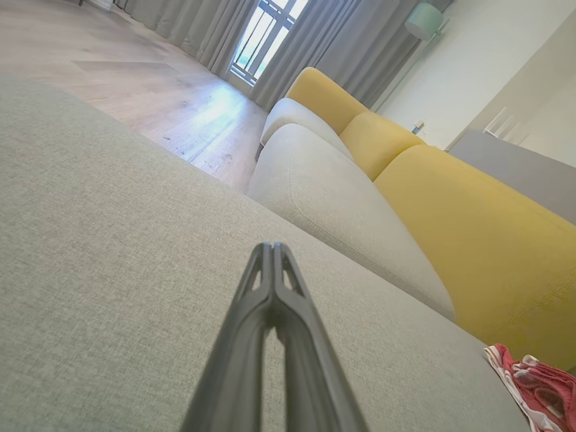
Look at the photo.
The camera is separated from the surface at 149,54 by 2.28 m.
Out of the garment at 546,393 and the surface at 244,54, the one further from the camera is the surface at 244,54.
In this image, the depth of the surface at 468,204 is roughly 1.01 m.
